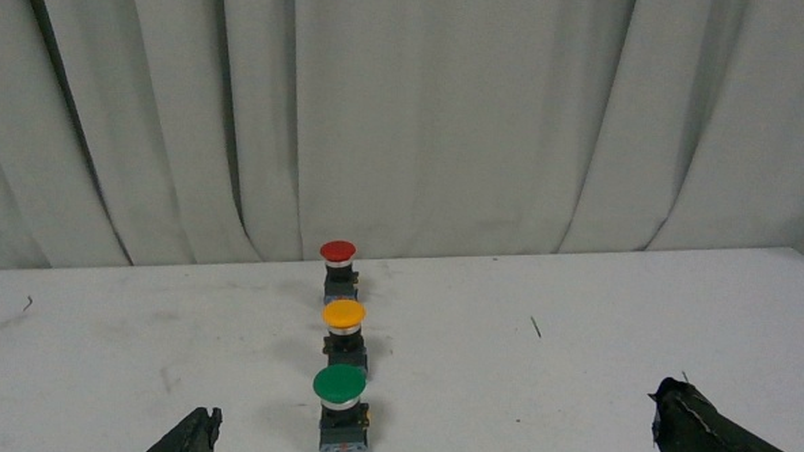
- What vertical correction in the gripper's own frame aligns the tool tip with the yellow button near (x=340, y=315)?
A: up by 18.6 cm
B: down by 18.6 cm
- B
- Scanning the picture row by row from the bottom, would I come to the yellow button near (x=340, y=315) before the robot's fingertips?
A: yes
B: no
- B
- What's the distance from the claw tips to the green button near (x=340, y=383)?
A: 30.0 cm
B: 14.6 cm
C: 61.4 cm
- A
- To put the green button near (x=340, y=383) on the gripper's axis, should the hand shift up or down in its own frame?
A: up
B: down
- B
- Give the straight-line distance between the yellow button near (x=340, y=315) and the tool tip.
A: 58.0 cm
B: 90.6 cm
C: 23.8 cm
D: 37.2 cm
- D
